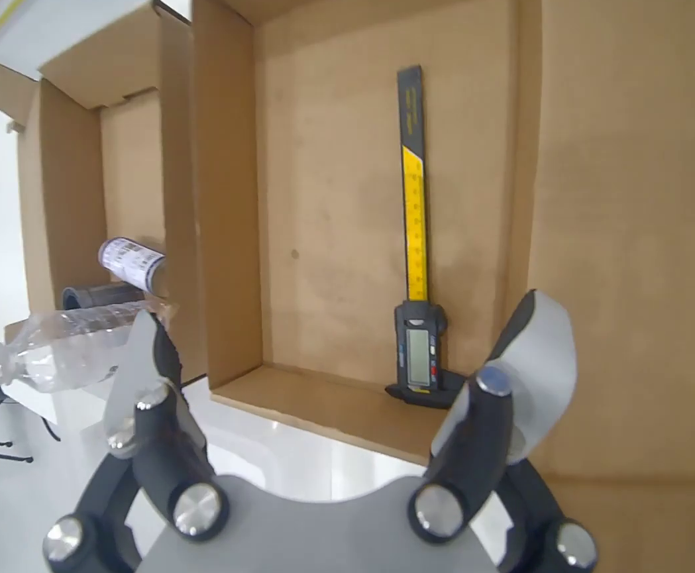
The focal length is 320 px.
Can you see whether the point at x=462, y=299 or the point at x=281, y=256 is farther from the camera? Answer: The point at x=281, y=256
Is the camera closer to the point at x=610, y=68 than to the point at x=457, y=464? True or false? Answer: False
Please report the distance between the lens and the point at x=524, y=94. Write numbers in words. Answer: Seven inches
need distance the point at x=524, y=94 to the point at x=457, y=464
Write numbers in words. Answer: Eight inches
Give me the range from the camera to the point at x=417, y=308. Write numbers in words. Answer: Nine inches
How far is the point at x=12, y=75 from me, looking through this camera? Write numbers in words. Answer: Twelve inches
